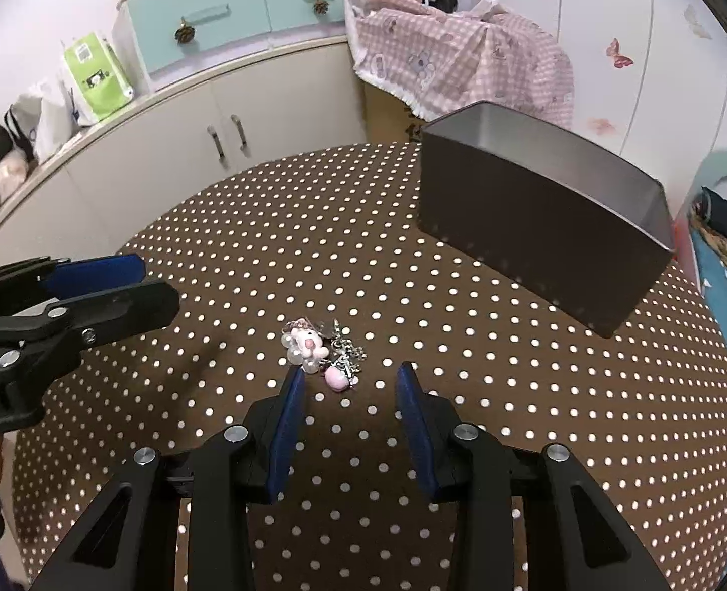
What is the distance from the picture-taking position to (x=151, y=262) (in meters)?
0.20

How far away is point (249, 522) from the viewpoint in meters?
0.10

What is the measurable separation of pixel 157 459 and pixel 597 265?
7.38 inches

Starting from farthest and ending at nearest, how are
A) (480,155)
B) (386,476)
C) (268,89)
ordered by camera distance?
(268,89) → (480,155) → (386,476)

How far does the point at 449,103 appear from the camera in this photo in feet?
2.14

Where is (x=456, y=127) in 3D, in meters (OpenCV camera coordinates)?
(0.052, -0.093, 0.148)

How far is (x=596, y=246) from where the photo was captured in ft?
0.38

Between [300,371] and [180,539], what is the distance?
0.10m

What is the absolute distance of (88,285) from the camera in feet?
0.36

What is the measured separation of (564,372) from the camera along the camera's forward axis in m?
0.13

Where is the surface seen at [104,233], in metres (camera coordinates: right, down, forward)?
(-0.606, -0.152, 0.533)

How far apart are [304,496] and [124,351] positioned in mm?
143

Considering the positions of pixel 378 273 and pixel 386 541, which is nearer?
pixel 386 541

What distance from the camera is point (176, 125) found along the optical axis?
1.795 ft

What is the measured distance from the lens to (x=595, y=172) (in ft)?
0.40

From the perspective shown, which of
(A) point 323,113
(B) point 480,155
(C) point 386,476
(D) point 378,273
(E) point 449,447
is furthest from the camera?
(A) point 323,113

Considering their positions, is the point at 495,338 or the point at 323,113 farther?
the point at 323,113

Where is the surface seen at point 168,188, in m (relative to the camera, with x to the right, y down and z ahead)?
(-0.471, -0.265, 0.617)

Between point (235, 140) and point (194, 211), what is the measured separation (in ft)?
1.93

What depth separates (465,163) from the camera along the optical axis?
0.461ft

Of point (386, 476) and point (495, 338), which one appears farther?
point (495, 338)

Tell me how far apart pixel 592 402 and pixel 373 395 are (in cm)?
11.2

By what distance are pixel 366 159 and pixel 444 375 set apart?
0.21 meters
